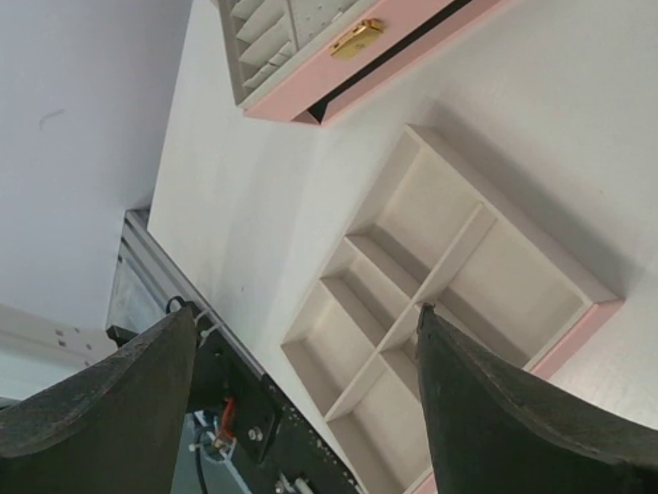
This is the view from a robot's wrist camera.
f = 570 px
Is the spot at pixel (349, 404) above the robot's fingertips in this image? No
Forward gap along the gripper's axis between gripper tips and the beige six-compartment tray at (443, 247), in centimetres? Around 16.1 cm
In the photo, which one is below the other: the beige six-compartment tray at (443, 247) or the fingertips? The fingertips
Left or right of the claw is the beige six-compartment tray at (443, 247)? Right
